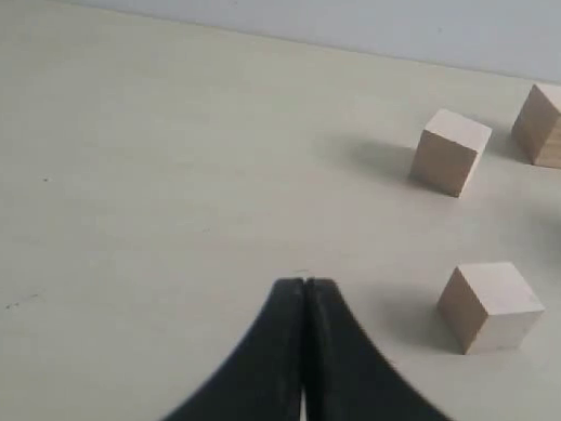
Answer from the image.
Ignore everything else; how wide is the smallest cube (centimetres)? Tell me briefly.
Edge to edge, the smallest cube spans 5.4 cm.
